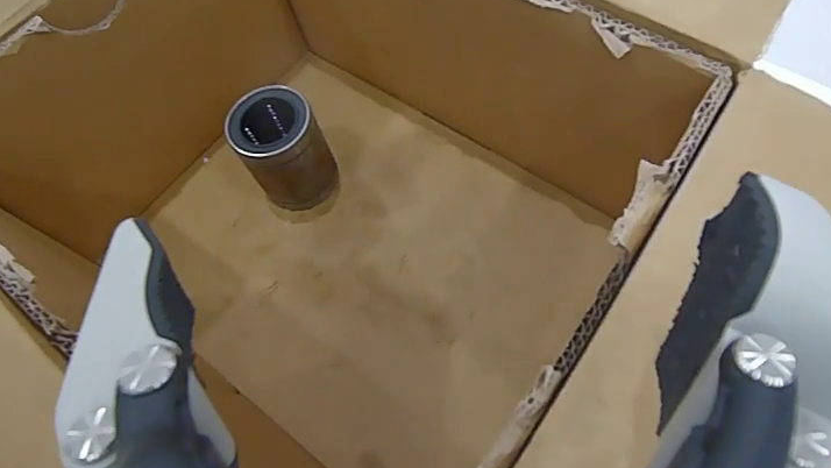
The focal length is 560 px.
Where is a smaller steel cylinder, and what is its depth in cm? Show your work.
Location: (304, 169)
Edges: (247, 94), (324, 200)
Apparent size = √((324 - 247)² + (200 - 94)²) = 131 px
True size ≈ 8.0 cm
Distance = focal length × true size / apparent size = 560 × 8.0 / 131 = 34.2 cm
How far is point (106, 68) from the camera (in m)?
0.307
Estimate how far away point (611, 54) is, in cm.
24.5
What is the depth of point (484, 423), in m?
0.294
